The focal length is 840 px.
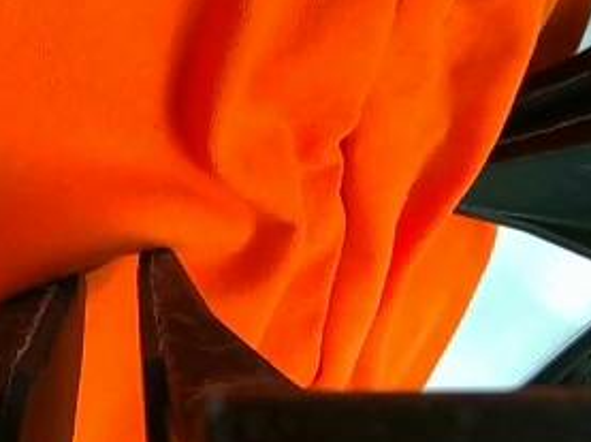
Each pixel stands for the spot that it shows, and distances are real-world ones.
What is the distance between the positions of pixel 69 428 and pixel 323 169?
78 mm

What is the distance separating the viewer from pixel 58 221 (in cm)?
12.6

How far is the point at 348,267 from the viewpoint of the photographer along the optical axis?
0.211m

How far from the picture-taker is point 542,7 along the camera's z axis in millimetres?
197

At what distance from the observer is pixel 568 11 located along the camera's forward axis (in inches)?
9.14

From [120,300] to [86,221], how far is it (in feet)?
0.081

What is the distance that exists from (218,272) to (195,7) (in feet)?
0.190

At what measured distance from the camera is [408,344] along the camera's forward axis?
0.878 feet

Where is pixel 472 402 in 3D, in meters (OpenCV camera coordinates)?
(0.007, 0.007, 0.037)

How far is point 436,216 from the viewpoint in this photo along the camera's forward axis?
21.5cm

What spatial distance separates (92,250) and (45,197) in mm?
15

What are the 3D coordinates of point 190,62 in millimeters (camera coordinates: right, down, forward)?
(-17, -26, 135)

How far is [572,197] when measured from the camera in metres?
0.218

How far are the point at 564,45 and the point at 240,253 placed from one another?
0.123 m

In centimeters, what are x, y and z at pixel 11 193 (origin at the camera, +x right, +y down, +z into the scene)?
(-4.1, -0.4, 11.8)

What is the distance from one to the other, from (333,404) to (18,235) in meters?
0.096

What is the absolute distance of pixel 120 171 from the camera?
133mm

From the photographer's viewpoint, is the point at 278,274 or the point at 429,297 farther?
the point at 429,297

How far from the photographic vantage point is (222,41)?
5.27 inches
